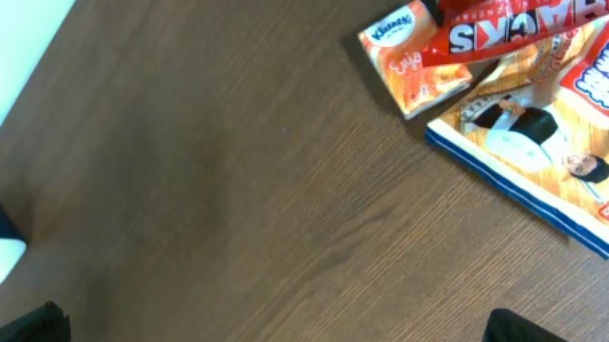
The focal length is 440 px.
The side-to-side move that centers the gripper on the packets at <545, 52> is 7 in to the right.
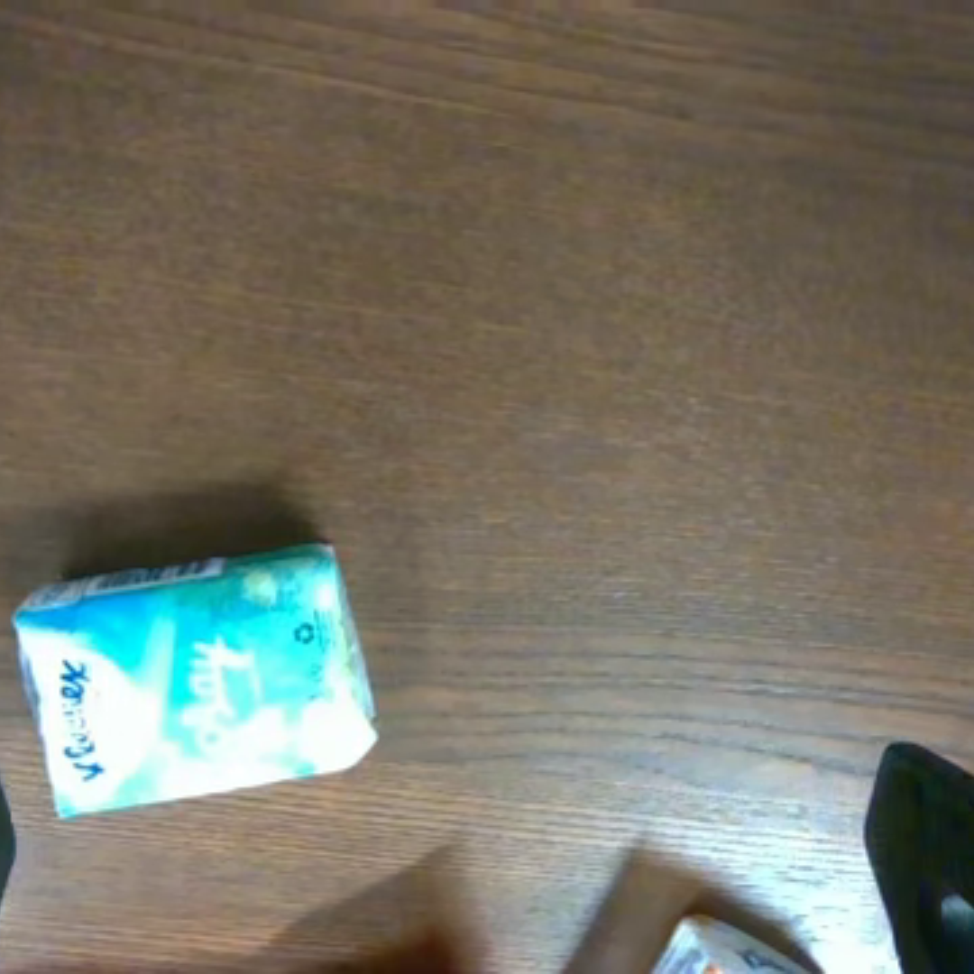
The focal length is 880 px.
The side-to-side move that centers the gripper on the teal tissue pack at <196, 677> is 2 in to the left.
